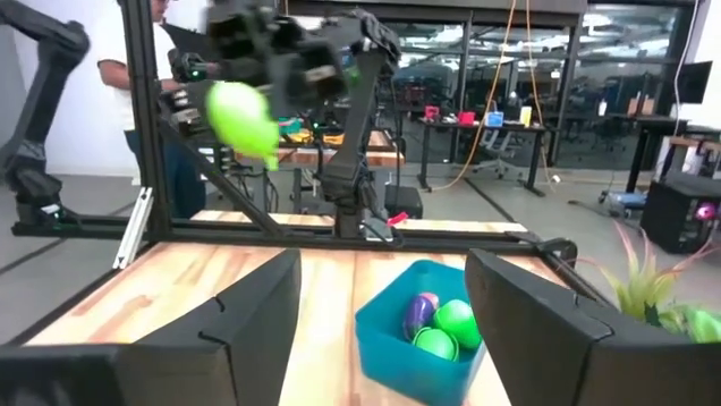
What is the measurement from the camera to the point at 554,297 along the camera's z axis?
7.4cm

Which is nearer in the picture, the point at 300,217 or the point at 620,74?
the point at 300,217

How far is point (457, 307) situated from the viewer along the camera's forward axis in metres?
0.44

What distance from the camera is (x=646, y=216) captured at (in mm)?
3067

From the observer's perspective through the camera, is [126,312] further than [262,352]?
Yes

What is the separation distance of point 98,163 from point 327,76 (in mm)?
4243

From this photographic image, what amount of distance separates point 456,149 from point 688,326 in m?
4.38

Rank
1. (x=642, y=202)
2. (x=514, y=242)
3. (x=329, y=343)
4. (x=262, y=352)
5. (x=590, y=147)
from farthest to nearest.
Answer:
(x=590, y=147)
(x=642, y=202)
(x=514, y=242)
(x=329, y=343)
(x=262, y=352)

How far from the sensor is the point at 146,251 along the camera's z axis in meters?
0.66

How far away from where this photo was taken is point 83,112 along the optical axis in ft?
11.58

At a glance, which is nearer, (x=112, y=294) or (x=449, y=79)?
(x=112, y=294)

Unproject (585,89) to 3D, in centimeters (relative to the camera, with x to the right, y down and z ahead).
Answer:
(253.0, -128.1, 411.5)

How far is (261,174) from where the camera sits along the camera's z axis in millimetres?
1721

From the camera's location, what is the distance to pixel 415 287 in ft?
1.66

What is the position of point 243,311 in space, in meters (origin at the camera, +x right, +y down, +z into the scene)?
(-0.021, 0.020, 0.067)

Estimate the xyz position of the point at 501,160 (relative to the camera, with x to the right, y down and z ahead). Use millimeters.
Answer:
(1771, -534, 4630)

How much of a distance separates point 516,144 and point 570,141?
605 mm

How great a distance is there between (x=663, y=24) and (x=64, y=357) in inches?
213.05

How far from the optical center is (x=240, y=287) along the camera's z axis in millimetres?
77

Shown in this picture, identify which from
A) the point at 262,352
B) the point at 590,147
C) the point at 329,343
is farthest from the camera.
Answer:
the point at 590,147

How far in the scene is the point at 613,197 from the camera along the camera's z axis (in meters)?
3.48

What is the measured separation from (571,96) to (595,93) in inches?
10.17

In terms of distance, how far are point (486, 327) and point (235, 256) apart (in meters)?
0.61
